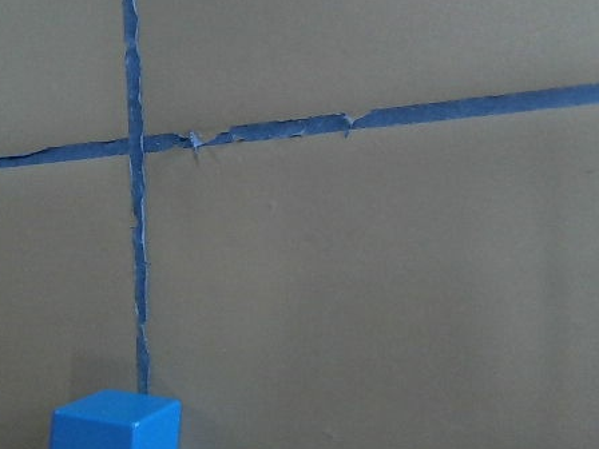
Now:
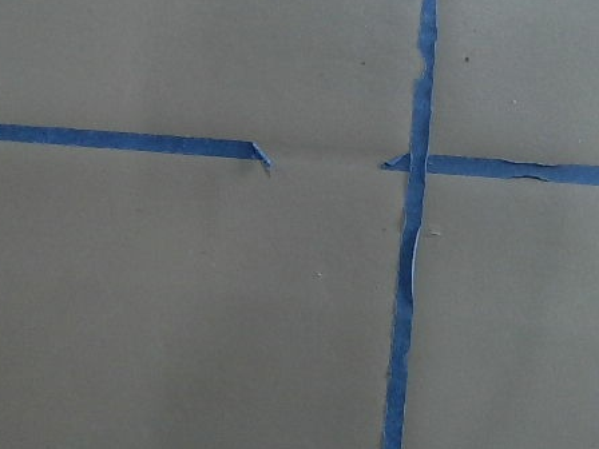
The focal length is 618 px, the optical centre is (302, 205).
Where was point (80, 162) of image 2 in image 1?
[506, 131]
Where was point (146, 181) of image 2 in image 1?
[592, 137]
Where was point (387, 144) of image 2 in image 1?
out of view
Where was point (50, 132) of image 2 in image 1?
[462, 105]
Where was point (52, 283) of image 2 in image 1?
[500, 271]
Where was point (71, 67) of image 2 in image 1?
[472, 29]
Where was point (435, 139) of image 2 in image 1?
out of view
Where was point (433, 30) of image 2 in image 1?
out of view
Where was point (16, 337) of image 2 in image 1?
[468, 337]
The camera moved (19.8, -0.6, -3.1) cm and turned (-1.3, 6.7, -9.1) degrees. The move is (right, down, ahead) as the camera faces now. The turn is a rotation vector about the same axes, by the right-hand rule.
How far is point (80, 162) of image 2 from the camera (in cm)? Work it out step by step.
In image 1: (506, 131)
Lens distortion: small
With the camera's turn undone = (506, 131) rotated by (1.3, -6.7, 9.1) degrees = (439, 146)
Parallax in x = 439 − 80 = 359 px
Pixels from centre = 439 − 302 = 137 px
Depth = (focal length × move right − pixels from centre × move ahead) / parallax = (618 × 19.8 − 137 × (-3.1)) / 359 = (12236.4 − (-424.7)) / 359 = 12661.1 / 359 = 35.3 cm
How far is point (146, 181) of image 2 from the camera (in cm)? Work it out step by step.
In image 1: (592, 137)
Lens distortion: small
With the camera's turn undone = (592, 137) rotated by (1.3, -6.7, 9.1) degrees = (516, 165)
Parallax in x = 516 − 146 = 370 px
Pixels from centre = 516 − 302 = 214 px
Depth = (focal length × move right − pixels from centre × move ahead) / parallax = (618 × 19.8 − 214 × (-3.1)) / 370 = (12236.4 − (-663.4)) / 370 = 12899.8 / 370 = 34.9 cm
